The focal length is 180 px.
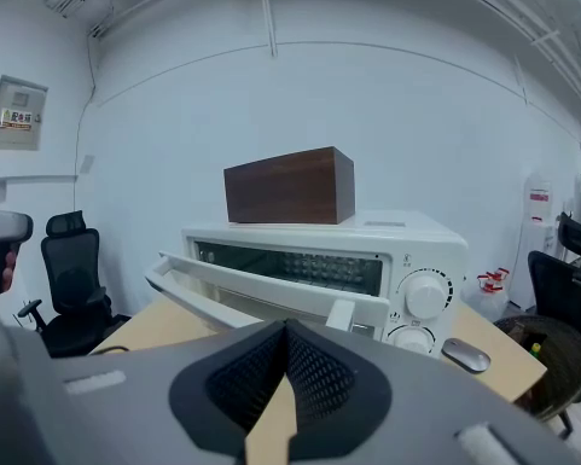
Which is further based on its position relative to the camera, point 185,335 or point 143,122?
point 143,122

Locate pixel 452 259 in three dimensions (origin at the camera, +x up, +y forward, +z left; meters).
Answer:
(-0.023, 0.131, -0.144)

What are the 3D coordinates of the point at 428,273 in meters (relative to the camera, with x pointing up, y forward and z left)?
(-0.037, 0.143, -0.126)

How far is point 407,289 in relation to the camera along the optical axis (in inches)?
5.99

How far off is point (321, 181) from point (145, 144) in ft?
5.017

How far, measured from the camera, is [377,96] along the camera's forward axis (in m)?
0.901

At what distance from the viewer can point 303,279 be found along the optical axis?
1.664 feet

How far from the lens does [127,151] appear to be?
1089 millimetres

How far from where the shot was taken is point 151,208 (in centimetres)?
115.6

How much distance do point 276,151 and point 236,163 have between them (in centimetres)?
25.8

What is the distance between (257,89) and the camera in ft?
3.217

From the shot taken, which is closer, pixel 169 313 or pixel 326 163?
pixel 326 163

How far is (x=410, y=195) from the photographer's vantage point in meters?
0.992

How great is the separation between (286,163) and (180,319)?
0.514 meters

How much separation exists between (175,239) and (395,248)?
138.2cm

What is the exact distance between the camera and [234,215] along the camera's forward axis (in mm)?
311

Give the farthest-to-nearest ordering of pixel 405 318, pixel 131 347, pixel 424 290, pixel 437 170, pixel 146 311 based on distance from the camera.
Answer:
pixel 437 170 > pixel 146 311 > pixel 131 347 > pixel 405 318 > pixel 424 290

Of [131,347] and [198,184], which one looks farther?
[198,184]

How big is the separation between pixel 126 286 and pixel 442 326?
2107 mm

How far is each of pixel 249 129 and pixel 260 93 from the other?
0.833 ft

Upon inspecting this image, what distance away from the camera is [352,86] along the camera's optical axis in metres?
0.911

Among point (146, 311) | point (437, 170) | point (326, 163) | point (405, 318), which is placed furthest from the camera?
point (437, 170)

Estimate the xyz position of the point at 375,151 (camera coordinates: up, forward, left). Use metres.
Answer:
(0.477, 0.974, -0.498)
